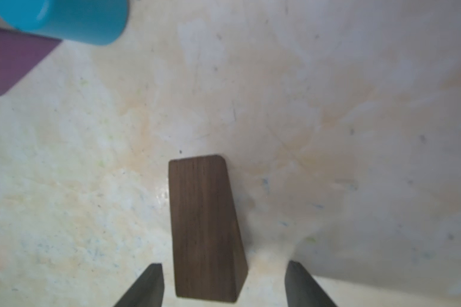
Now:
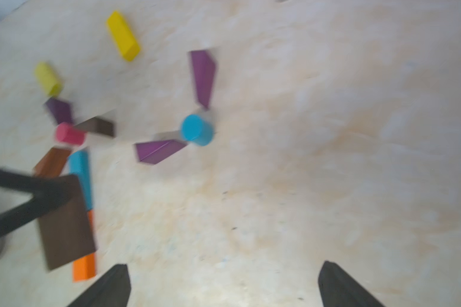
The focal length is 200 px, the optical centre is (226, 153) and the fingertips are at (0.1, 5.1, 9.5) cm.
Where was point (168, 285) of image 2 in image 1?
[108, 296]
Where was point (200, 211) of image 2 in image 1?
[133, 202]
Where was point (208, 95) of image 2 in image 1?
out of view
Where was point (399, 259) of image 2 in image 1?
out of view
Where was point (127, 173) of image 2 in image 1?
out of view
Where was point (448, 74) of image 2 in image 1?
out of view
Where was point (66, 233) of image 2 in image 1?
out of view
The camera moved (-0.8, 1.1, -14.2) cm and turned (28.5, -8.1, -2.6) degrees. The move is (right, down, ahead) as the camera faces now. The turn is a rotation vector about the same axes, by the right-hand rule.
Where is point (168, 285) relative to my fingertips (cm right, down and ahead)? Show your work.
In image 1: (108, 296)
Lens distortion: small
Without the rotation = (108, 296) rotated by (-28.5, 8.1, 2.6) degrees = (59, 509)
Parallax in y = 509 - 285 = 224 px
Pixels from centre = 509 - 153 = 356 px
Depth = (focal length × move down - pixels from centre × move ahead) / parallax = (200 × 1.1 - 356 × (-14.2)) / 224 = (220 - (-5055.2)) / 224 = 5275.2 / 224 = 23.6 cm
Right of the camera ≈ -6.8 cm
Down from the camera ≈ 14.5 cm
Offset = (right, down, depth) - fingertips = (-6.8, 14.5, 23.6) - (0.1, 5.1, 9.5) = (-6.9, 9.4, 14.1) cm
Would closing now pinch that exact spot? no
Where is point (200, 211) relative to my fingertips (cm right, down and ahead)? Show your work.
In image 1: (133, 202)
Lens distortion: small
Without the rotation = (133, 202) rotated by (-28.5, 8.1, 2.6) degrees = (140, 321)
Parallax in y = 321 - 211 = 110 px
Pixels from centre = 321 - 153 = 168 px
Depth = (focal length × move down - pixels from centre × move ahead) / parallax = (200 × 1.1 - 168 × (-14.2)) / 110 = (220 - (-2385.6)) / 110 = 2605.6 / 110 = 23.7 cm
Right of the camera ≈ -3.1 cm
Down from the camera ≈ 6.4 cm
Offset = (right, down, depth) - fingertips = (-3.1, 6.4, 23.7) - (0.1, 5.1, 9.5) = (-3.2, 1.3, 14.2) cm
Would closing now pinch that exact spot? no
